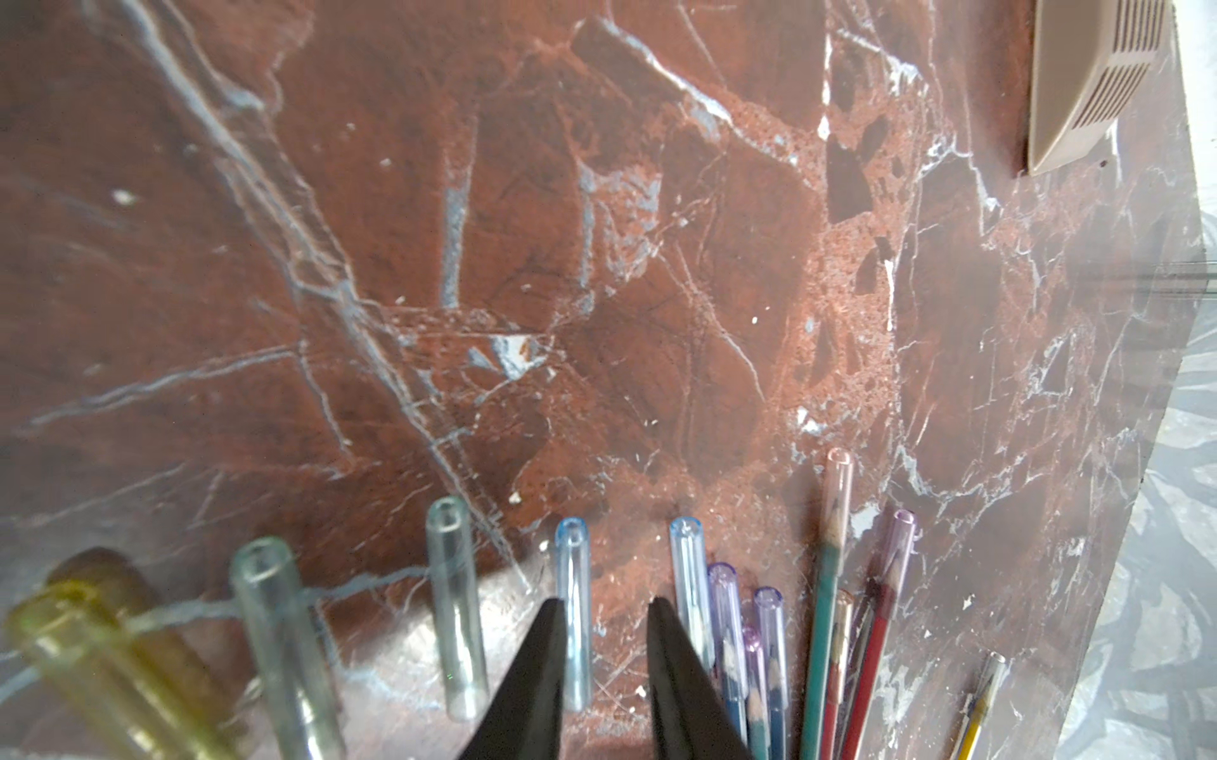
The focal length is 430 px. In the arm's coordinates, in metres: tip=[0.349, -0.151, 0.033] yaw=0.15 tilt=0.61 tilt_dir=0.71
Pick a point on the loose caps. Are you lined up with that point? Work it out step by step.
Loose caps: at (454, 612)
Where the gripper would land if it went straight down: (568, 575)
Error right in the image ≈ -0.028 m
Error up in the image ≈ -0.001 m
Image right, in the arm's axes = (cos(yaw), sin(yaw)) = (cos(0.15), sin(0.15)) = (0.989, 0.149)
Image up, in the arm's axes = (-sin(yaw), cos(yaw)) = (-0.149, 0.989)
Move = error right × image right + error up × image up = -0.028 × (0.989, 0.149) + (-0.001) × (-0.149, 0.989) = (-0.028, -0.005) m
New position = tip + move = (0.349, -0.151) + (-0.028, -0.005) = (0.321, -0.156) m
Length of the move = √((-0.028)² + (-0.005)²) = 0.028 m
Lined up (within 0.02 m)? 0.028 ≥ 0.02, so no
